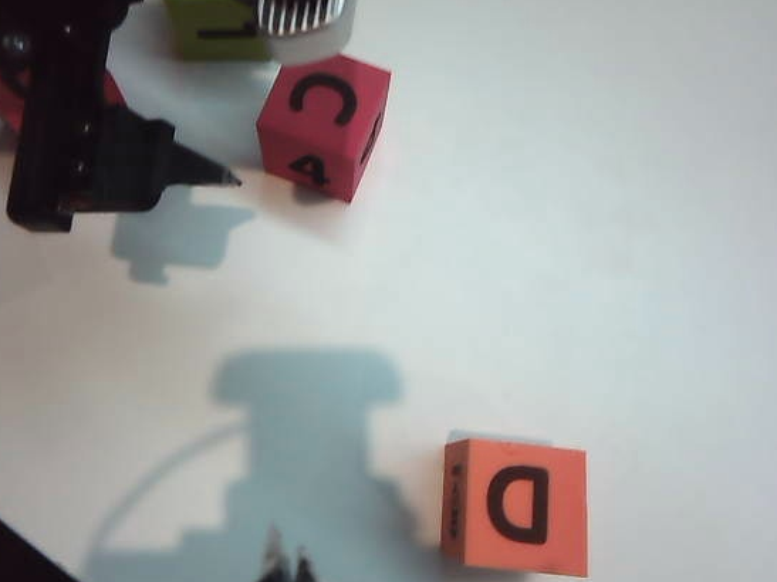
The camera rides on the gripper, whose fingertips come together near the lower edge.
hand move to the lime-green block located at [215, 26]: 6.8 cm to the left, then 3.7 cm up, then 30.5 cm forward
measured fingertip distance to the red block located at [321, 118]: 24.8 cm
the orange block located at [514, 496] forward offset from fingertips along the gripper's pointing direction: 13.0 cm
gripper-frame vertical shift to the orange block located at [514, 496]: 11.9 cm down
